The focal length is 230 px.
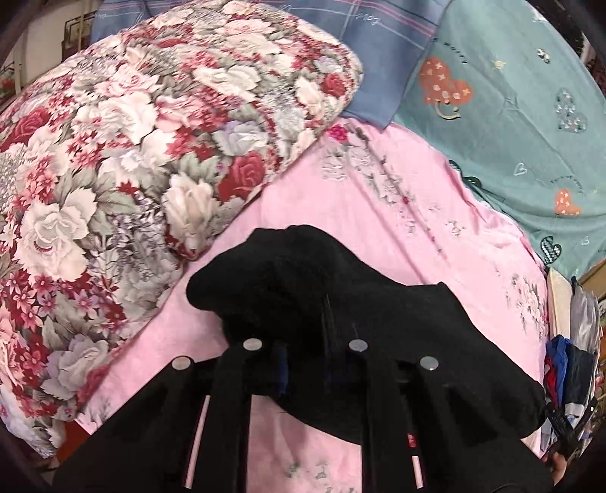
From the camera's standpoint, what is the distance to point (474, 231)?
450 millimetres

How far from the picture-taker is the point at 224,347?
200 mm

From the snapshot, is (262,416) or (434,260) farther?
(434,260)

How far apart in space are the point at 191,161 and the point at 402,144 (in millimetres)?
508

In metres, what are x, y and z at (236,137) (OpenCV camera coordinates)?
(-0.071, -0.112, 0.228)

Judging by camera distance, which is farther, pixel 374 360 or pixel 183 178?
pixel 183 178

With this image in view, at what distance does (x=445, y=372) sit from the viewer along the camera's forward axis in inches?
2.27

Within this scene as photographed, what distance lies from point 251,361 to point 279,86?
13.46 inches

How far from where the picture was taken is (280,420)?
170 mm

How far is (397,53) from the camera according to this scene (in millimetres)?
381

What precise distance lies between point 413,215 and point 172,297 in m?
0.407

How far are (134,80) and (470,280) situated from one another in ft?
2.120

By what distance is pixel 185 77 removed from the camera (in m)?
0.217

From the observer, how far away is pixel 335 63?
35.7 centimetres

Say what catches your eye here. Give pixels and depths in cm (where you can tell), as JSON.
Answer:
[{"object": "black pants", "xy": [303, 273]}, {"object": "teal heart-print cover", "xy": [511, 114]}, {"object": "pink sheet", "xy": [379, 212], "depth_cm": 37.8}, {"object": "rolled floral quilt", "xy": [133, 171], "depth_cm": 14.9}, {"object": "blue plaid pillow", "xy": [379, 38]}]

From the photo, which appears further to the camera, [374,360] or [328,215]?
[328,215]

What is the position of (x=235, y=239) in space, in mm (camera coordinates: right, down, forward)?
(-81, -3, 274)

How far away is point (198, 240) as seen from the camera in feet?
0.708
